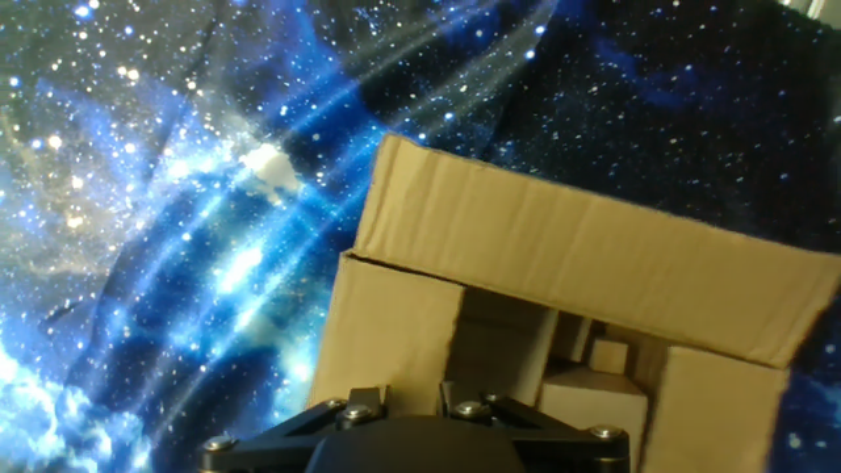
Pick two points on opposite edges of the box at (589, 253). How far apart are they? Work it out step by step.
Real size ~ 20.0 cm
Opposite edges: (369, 194), (816, 315)
Size in the image = sqrt((816 - 369)**2 + (315 - 194)**2) = 463 px
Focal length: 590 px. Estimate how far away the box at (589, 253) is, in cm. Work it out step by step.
Distance = focal length * real size / size in the image = 590 * 20.0 / 463 = 25.5 cm
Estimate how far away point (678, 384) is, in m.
0.26
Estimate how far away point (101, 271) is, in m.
0.40
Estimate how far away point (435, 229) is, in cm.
25.5
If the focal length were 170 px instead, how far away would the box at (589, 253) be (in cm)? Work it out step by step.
Distance = focal length * real size / size in the image = 170 * 20.0 / 463 = 7.3 cm
